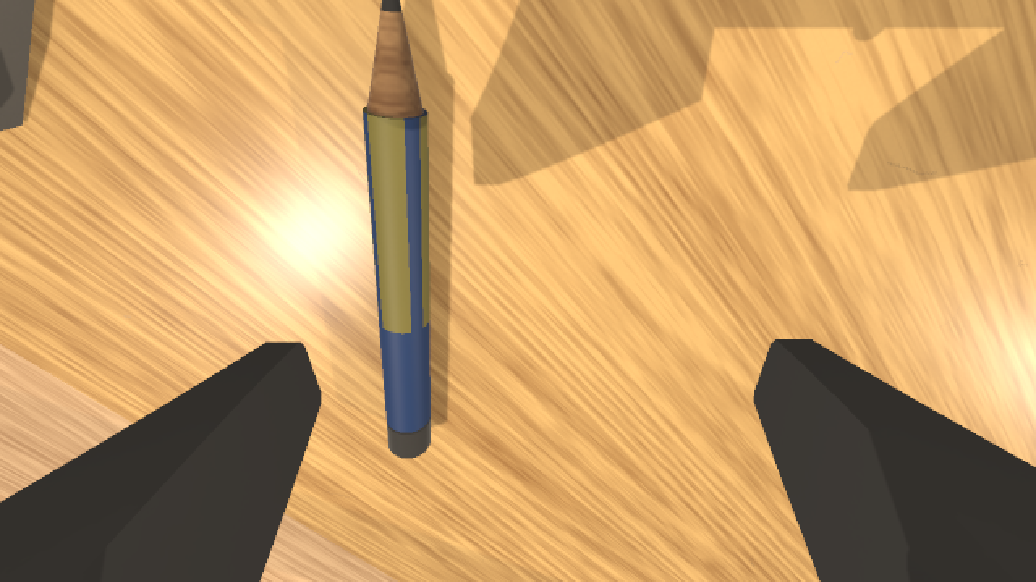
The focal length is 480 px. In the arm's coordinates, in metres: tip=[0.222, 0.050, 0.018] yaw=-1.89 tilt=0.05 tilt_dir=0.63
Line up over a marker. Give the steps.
Marker: at (400, 231)
Where the gripper would land: (540, 247)
Error right in the image ≈ -0.032 m
Error up in the image ≈ 0.011 m
Image right, in the arm's axes = (cos(yaw), sin(yaw)) = (cos(-1.89), sin(-1.89)) = (-0.314, -0.949)
Image up, in the arm's axes = (-sin(yaw), cos(yaw)) = (0.949, -0.314)
Move = error right × image right + error up × image up = -0.032 × (-0.314, -0.949) + 0.011 × (0.949, -0.314) = (0.020, 0.027) m
New position = tip + move = (0.222, 0.050) + (0.020, 0.027) = (0.242, 0.077) m
Length of the move = √(0.020² + 0.027²) = 0.034 m
Lined up already (within 0.02 m)? 0.034 ≥ 0.02, so no
